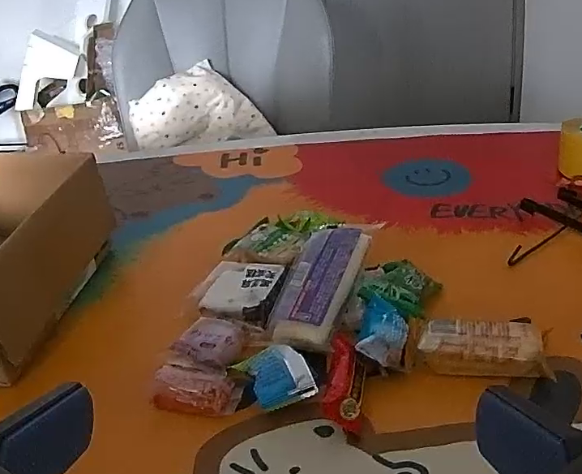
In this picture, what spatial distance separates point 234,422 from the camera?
0.385 meters

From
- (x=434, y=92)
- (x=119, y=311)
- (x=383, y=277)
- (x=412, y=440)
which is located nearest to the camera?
(x=412, y=440)

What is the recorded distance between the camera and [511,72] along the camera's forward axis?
212.5 centimetres

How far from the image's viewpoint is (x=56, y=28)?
211.3 centimetres

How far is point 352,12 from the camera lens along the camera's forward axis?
2059 mm

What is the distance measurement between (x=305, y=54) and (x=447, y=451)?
0.986m

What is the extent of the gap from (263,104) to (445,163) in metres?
0.691

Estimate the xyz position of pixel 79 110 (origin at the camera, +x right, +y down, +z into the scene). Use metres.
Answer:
(-0.723, -0.433, 1.953)

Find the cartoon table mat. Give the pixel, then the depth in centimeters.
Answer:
[425, 471], 33.7 centimeters

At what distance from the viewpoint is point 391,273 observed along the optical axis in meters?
0.456

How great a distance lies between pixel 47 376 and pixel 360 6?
1.911m

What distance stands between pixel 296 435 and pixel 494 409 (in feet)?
0.900

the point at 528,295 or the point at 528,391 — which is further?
the point at 528,295

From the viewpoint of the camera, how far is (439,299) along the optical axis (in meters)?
0.471

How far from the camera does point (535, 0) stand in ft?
6.046

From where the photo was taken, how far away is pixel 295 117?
4.080 feet

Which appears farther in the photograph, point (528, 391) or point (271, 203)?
point (271, 203)

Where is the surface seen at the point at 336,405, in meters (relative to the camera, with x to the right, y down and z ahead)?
(0.028, 0.104, 0.363)
